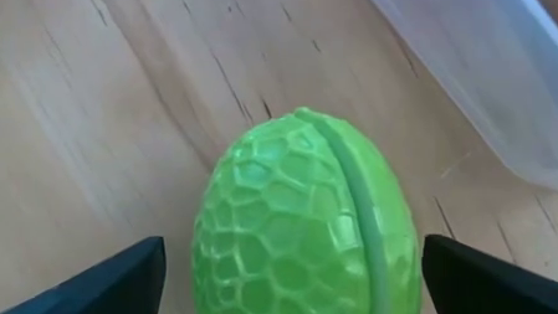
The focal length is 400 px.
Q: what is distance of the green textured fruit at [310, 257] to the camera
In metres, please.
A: 0.072 metres
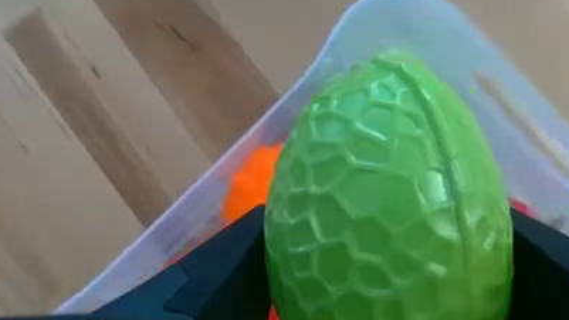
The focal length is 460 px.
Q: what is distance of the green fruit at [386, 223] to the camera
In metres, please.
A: 0.070 metres
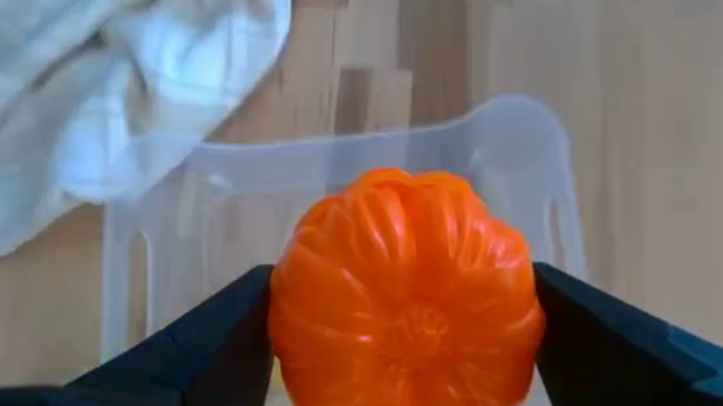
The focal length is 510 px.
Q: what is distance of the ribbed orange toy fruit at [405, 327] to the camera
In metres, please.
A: 0.088 metres
